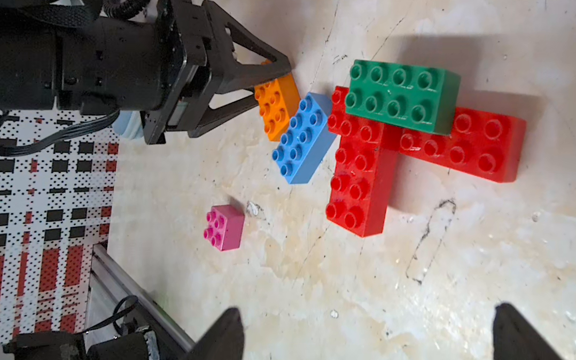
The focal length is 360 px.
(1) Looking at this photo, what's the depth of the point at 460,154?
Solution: about 6.9 in
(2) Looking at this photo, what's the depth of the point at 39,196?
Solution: about 27.8 in
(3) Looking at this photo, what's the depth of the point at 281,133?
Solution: about 12.2 in
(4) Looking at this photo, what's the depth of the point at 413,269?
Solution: about 8.9 in
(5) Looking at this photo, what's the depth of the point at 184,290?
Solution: about 18.7 in
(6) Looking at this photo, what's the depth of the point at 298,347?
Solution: about 12.4 in
